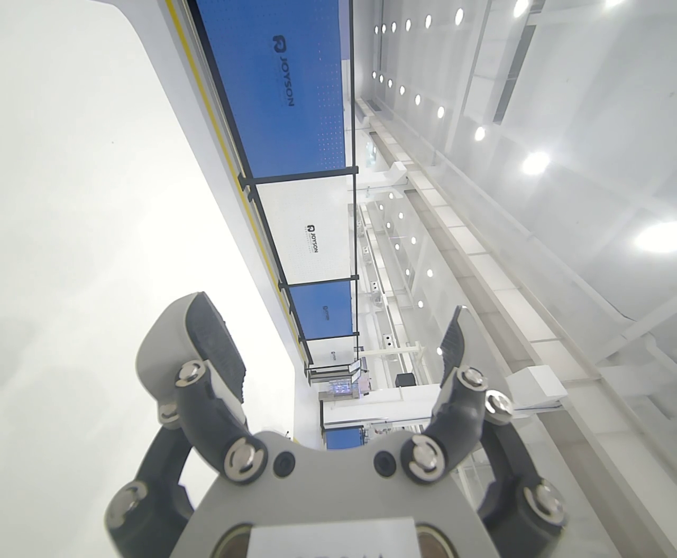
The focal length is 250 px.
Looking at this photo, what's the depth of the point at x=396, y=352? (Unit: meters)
Estimated at 4.588 meters.
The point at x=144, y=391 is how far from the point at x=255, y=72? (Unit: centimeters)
Best guess: 228.8 centimeters.
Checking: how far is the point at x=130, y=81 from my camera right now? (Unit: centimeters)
It's about 27.2 centimeters away.
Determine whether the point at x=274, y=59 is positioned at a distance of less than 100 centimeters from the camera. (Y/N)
N.
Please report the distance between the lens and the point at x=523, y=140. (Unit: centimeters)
I'd estimate 282.0 centimeters.
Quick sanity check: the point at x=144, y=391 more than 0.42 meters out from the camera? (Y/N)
N.
